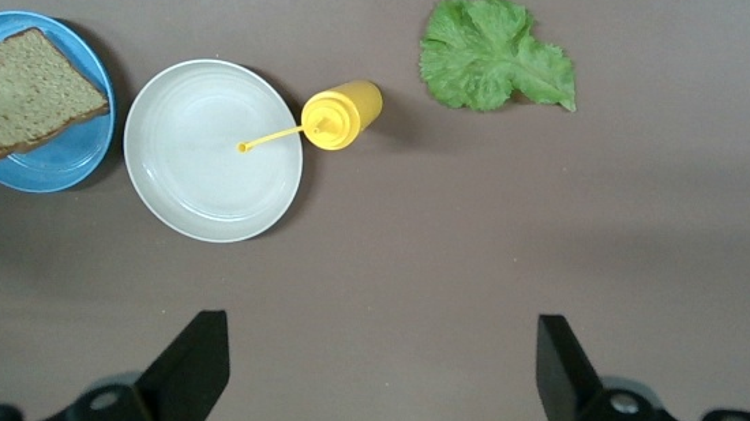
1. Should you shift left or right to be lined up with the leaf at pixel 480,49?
right
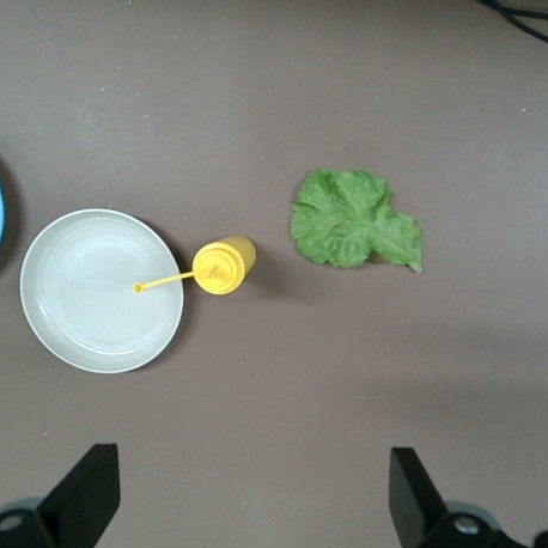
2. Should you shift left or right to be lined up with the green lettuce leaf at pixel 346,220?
right
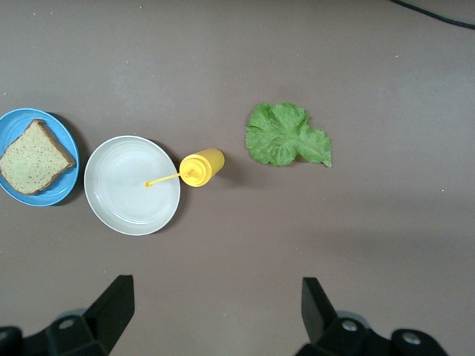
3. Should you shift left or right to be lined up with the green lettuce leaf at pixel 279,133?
right
